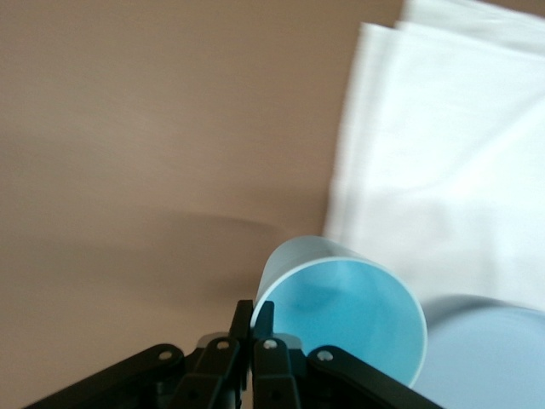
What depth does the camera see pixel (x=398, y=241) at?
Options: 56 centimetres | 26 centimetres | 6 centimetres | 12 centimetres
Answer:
26 centimetres
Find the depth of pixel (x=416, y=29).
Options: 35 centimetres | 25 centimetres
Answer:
25 centimetres
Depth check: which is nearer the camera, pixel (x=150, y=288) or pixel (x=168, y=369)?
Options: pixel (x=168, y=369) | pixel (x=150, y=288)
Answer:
pixel (x=168, y=369)
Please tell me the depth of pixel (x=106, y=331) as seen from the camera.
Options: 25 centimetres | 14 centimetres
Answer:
25 centimetres
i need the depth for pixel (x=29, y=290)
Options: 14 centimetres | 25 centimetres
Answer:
25 centimetres
